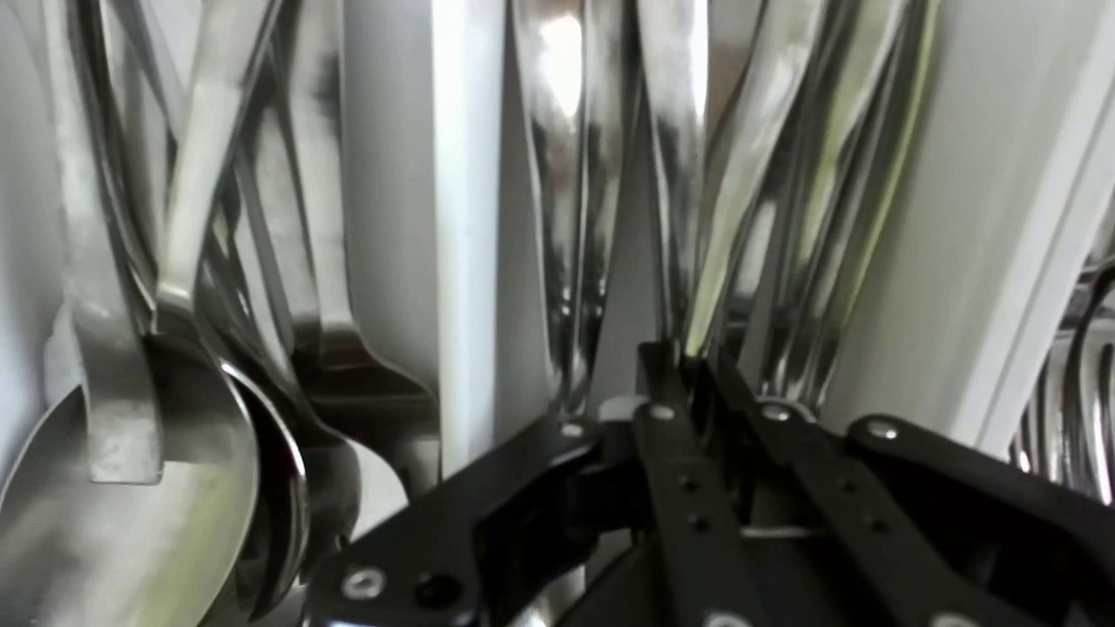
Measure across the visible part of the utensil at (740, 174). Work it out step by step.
Real size: about 1.3 cm
Endpoints: (709, 164), (762, 182)
Size in the image = sqrt((762 - 709)^2 + (182 - 164)^2) = 56 px
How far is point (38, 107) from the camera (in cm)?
14.8
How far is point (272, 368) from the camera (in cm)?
16.3
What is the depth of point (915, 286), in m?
0.156
